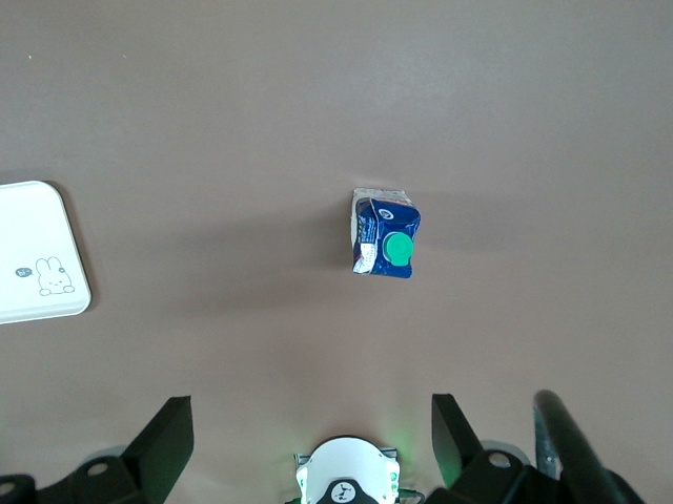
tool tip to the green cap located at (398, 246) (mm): 281
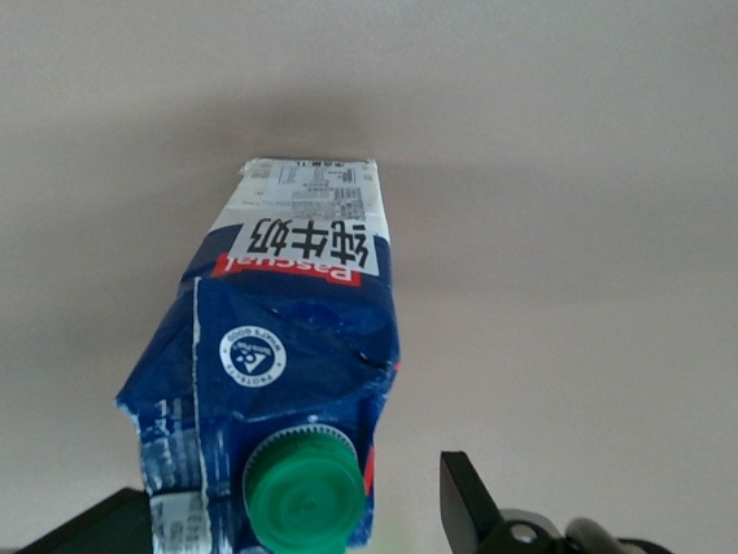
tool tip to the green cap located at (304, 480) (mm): 45
